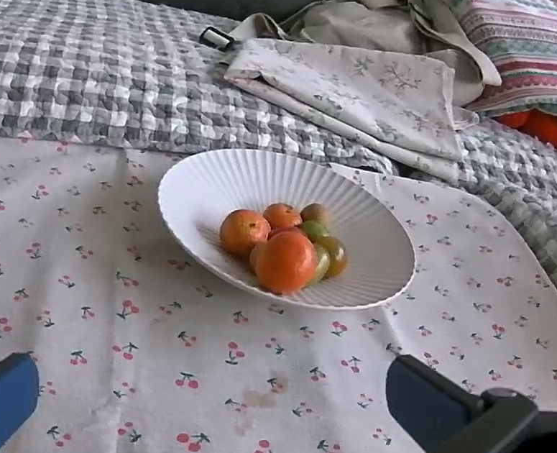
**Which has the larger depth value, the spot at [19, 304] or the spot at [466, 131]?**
spot at [466, 131]

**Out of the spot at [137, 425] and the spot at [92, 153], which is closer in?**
spot at [137, 425]

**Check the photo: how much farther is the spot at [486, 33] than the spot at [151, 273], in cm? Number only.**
37.7

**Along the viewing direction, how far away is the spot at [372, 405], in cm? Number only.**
33.4

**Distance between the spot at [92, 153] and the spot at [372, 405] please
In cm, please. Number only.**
34.7

